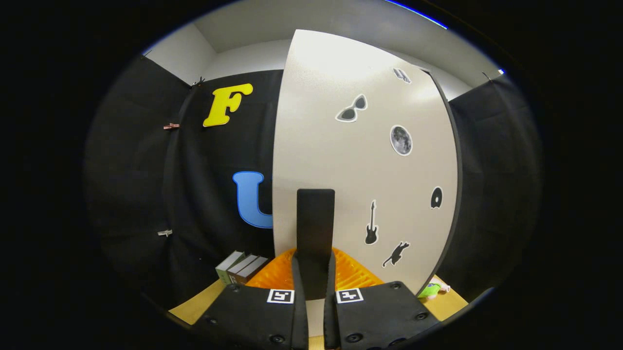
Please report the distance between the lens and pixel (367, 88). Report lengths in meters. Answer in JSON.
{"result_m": 0.161}

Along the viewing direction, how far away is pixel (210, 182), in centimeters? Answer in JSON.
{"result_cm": 69.0}

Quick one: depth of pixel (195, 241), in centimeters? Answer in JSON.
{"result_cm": 67.8}

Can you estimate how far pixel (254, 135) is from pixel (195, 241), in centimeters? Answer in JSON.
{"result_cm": 77.9}

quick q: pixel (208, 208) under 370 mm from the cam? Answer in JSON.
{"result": false}

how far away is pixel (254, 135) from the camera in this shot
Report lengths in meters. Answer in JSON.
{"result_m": 0.695}

